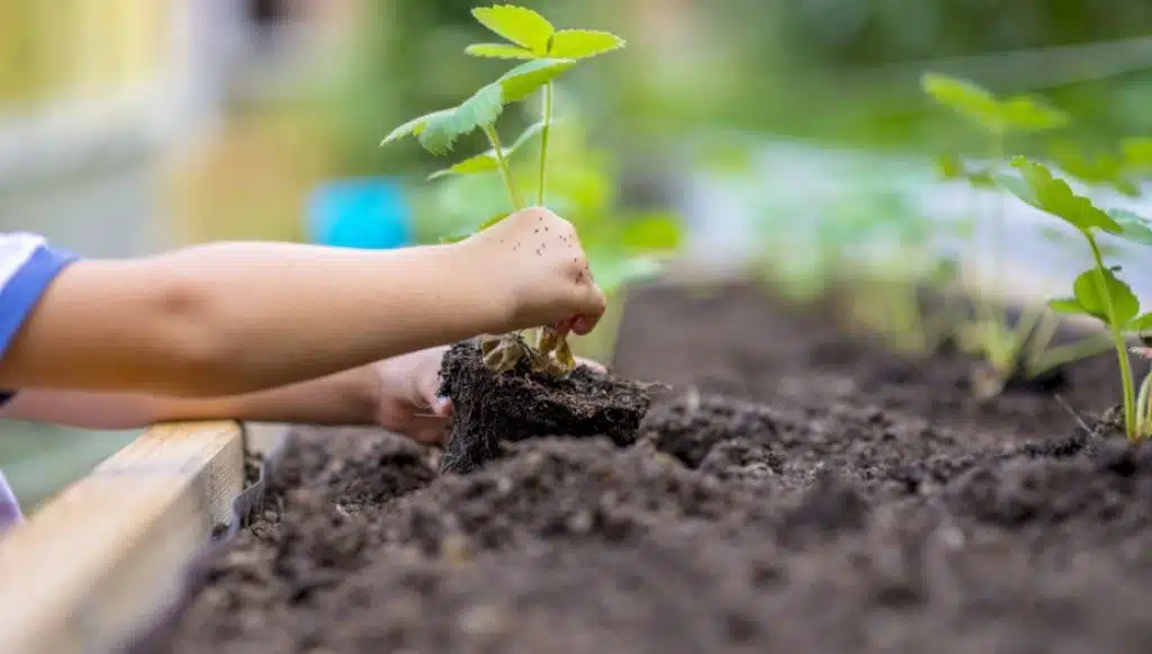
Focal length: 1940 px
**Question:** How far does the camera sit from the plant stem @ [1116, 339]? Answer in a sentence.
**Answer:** Measured from the camera, the plant stem @ [1116, 339] is 850 millimetres away.

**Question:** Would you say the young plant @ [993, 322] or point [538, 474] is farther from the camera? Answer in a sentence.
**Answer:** Of the young plant @ [993, 322] and point [538, 474], the one with the larger depth is the young plant @ [993, 322].

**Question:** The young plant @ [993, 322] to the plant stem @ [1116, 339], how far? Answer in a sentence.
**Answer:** A string stretched from the young plant @ [993, 322] to the plant stem @ [1116, 339] would measure 467 millimetres.

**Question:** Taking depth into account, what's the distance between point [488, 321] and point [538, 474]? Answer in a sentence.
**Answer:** The estimated distance from point [538, 474] to point [488, 321] is 73 millimetres.

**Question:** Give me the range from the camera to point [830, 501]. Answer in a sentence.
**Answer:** The distance from the camera to point [830, 501] is 676 millimetres.

